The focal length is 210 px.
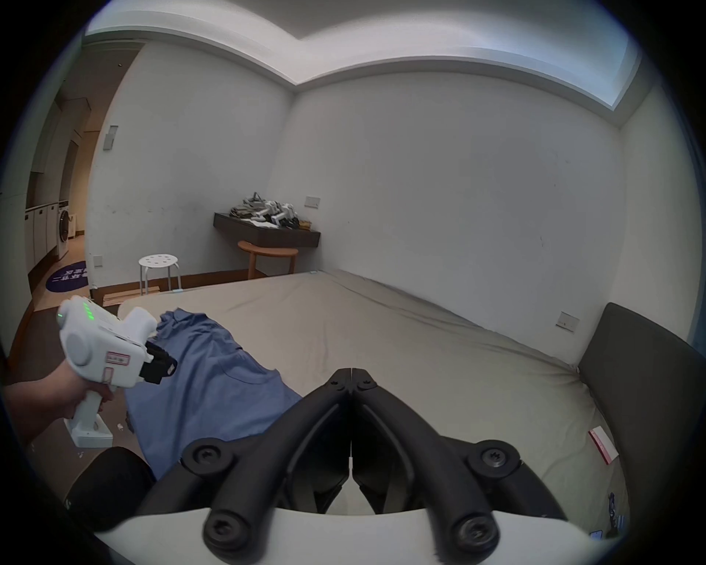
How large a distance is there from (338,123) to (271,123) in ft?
2.879

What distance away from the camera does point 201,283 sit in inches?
72.10

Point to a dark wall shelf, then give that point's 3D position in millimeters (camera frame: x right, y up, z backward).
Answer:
(267,234), at (-589, 337, -1343)

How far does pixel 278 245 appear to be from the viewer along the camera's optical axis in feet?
4.773

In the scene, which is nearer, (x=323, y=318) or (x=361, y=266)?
(x=323, y=318)

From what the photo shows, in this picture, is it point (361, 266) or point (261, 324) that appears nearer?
point (261, 324)

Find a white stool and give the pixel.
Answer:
(157, 263)

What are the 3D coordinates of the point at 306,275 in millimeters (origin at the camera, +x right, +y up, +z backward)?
(-304, 50, -1350)

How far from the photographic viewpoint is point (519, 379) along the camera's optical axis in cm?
65.6

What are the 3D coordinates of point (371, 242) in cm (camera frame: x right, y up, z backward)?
(13.5, 30.1, -153.6)

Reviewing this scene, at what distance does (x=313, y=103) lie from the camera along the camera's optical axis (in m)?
1.650

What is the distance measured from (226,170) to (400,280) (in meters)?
1.964

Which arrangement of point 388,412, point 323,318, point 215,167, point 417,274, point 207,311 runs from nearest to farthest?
point 388,412 < point 207,311 < point 323,318 < point 417,274 < point 215,167

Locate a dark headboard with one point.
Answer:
(642, 382)

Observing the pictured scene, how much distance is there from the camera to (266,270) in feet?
7.323

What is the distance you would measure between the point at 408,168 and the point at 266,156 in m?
1.606

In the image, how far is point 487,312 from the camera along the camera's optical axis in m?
1.151

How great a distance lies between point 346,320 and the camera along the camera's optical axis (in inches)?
35.11

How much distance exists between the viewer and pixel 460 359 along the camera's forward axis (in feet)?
2.505

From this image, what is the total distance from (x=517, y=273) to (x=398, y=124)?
135.0cm
